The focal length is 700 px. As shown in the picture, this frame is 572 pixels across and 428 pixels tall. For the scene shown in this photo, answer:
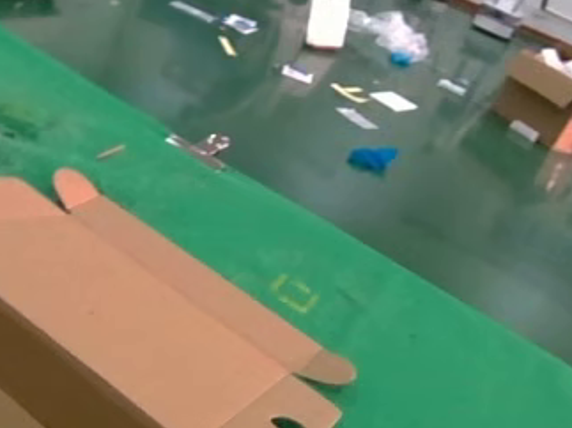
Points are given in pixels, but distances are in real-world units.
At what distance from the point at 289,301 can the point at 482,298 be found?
1941mm

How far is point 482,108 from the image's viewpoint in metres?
4.372

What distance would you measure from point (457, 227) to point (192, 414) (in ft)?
8.319

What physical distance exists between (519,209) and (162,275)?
2.882m

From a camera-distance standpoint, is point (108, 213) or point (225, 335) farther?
point (108, 213)

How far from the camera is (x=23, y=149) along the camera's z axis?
2.107 ft

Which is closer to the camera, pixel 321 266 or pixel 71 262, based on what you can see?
pixel 71 262

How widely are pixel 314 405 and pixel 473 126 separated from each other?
3742mm

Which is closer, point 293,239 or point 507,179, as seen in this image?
point 293,239

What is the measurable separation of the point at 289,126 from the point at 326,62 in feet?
3.724

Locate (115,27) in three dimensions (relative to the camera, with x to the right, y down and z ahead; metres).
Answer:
(-0.826, -0.908, 3.267)

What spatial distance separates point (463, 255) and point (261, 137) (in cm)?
90.6

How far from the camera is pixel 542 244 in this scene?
297.6cm

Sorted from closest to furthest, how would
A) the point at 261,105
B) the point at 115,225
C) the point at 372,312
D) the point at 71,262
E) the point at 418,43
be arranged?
the point at 71,262, the point at 115,225, the point at 372,312, the point at 261,105, the point at 418,43

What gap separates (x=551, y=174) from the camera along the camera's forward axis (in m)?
3.849

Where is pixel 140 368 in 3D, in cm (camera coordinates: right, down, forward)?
(-8.6, 9.1, 41.2)

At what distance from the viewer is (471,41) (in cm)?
561.0

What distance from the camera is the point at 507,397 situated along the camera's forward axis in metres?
0.608

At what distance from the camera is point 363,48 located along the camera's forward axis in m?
4.568

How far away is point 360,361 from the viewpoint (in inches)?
22.54

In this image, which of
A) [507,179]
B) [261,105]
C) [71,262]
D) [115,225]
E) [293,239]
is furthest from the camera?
[507,179]

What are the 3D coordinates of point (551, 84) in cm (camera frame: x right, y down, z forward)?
(149.7, -74.2, 401.5)

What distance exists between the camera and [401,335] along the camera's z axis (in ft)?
2.057
